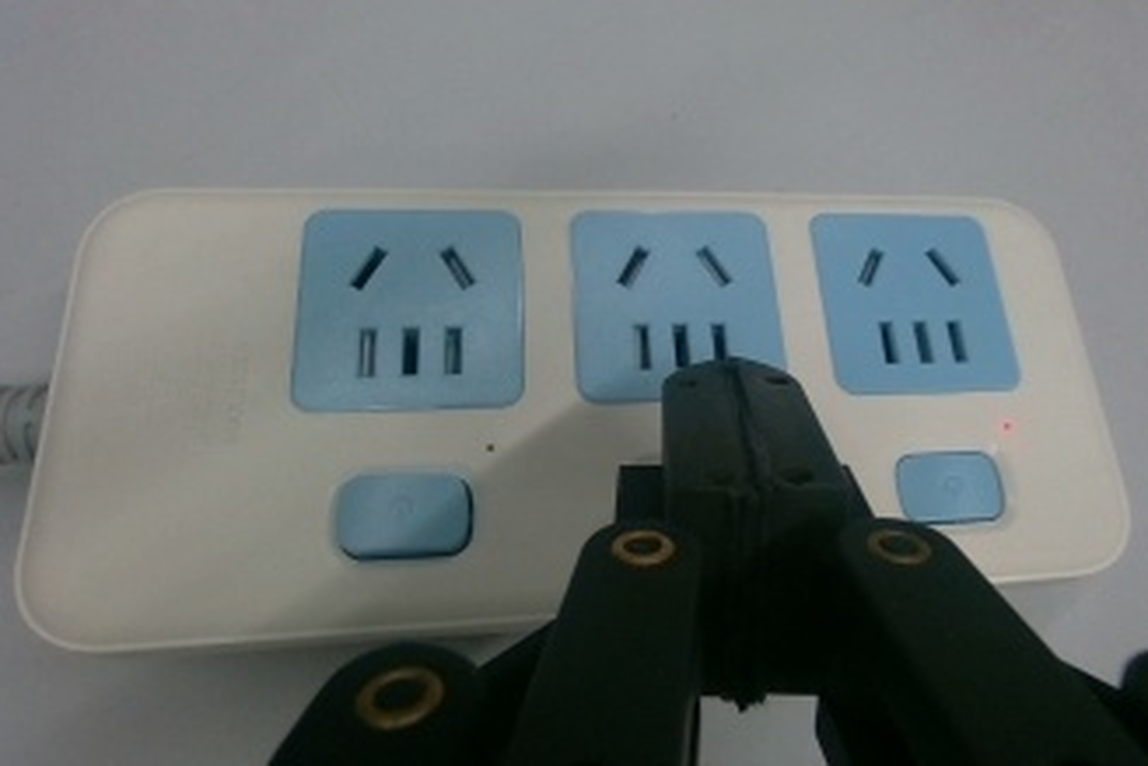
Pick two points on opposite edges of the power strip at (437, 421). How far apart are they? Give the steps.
Actual size ≈ 16.6 cm
Endpoints: (47, 421), (1104, 421)
Apparent size = 1104 - 47 = 1057 px
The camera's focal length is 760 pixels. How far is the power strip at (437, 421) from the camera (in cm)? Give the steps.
Depth = focal length × actual size / apparent size = 760 × 16.6 / 1057 = 11.9 cm
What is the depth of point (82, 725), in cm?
12.1
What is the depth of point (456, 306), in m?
0.120
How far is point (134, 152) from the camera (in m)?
0.155
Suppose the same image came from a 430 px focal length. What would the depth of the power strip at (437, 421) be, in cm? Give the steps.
Depth = focal length × actual size / apparent size = 430 × 16.6 / 1057 = 6.8 cm
